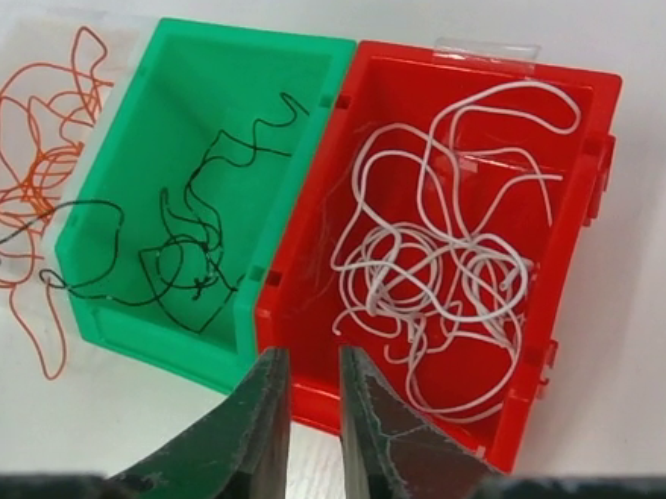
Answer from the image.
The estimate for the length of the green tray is 7 inches.
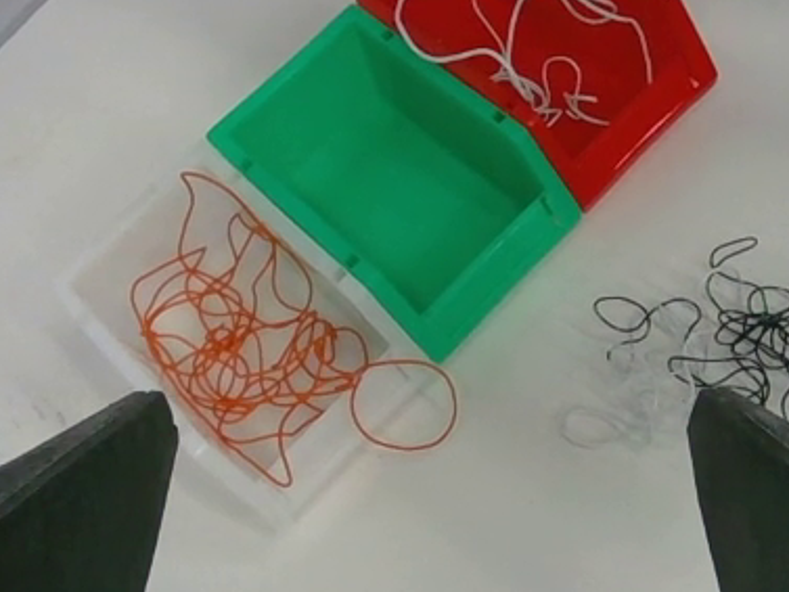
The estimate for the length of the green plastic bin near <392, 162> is 7 inches.
